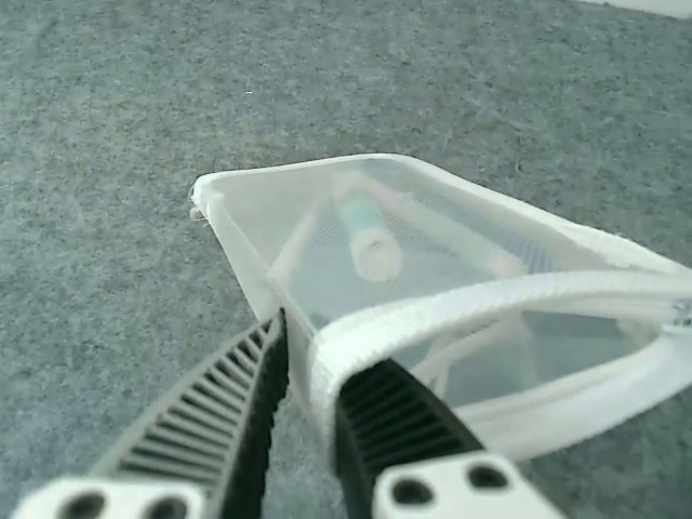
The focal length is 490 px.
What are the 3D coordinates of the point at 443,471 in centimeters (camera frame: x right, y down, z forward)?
(1.5, 3.2, 7.4)

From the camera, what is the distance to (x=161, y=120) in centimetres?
32.8

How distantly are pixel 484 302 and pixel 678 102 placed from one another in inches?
14.12

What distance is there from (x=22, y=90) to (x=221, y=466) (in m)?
0.357

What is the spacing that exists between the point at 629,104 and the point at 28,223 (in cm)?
41.1

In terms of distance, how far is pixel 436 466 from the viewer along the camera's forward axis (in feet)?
0.247

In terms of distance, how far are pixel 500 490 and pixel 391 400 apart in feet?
0.092

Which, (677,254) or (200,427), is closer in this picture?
(200,427)

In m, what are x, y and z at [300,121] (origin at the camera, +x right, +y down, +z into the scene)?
(-0.030, -0.096, 0.333)

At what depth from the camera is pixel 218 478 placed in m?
0.079

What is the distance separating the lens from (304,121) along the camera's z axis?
0.334 metres

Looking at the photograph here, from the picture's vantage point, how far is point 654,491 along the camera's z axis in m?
0.228

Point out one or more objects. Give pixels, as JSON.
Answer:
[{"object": "capped tube", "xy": [367, 234]}, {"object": "pouch", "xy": [454, 249]}]

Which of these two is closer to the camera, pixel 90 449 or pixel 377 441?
pixel 377 441

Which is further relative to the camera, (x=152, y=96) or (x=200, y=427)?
(x=152, y=96)

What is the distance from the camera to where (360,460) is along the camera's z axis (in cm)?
8.4

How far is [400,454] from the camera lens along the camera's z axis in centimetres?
8.3

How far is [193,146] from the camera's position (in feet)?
1.044
